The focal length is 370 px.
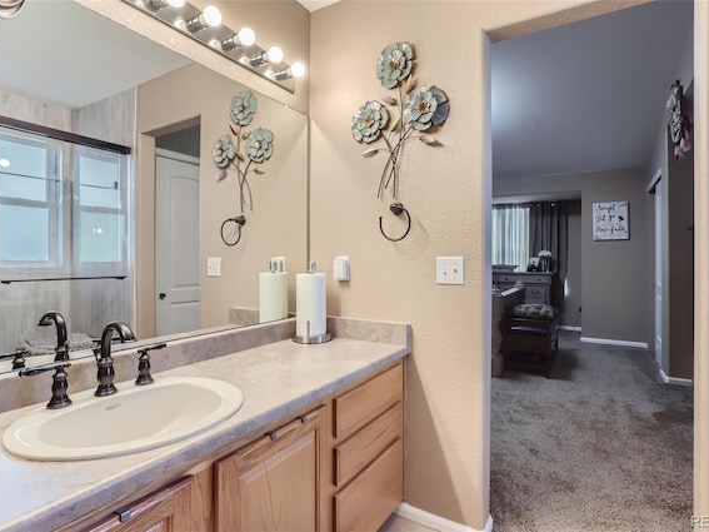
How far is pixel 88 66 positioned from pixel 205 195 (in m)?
0.56

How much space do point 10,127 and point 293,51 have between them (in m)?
1.29

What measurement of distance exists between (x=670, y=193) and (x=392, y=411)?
3600 millimetres

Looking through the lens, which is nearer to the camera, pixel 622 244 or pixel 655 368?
pixel 655 368

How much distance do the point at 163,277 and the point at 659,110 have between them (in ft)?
14.7

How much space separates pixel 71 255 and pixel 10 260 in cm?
14

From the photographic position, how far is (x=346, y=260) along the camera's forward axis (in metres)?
1.90

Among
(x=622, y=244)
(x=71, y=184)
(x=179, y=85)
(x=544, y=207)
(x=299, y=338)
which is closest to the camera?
(x=71, y=184)

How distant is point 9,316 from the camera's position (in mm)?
1074

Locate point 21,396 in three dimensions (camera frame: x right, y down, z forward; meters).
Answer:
(-0.88, 0.34, 1.03)

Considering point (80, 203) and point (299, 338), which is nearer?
point (80, 203)

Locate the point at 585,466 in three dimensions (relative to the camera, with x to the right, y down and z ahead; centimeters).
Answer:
(136, 117, 214)

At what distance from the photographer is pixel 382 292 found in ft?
5.91

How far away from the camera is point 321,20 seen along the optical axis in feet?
6.58

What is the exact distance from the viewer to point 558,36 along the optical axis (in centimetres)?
235

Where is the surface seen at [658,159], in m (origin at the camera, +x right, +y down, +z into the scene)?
(3.31, -1.16, 3.94)

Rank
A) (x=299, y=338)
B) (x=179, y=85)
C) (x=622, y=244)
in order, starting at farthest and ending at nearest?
(x=622, y=244) → (x=299, y=338) → (x=179, y=85)

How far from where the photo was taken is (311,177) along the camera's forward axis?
6.66ft

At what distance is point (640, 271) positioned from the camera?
5147mm

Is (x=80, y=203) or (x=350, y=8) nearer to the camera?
(x=80, y=203)

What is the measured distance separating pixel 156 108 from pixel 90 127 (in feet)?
0.91

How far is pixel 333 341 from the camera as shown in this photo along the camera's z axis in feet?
5.98

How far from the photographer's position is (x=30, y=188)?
1.10m
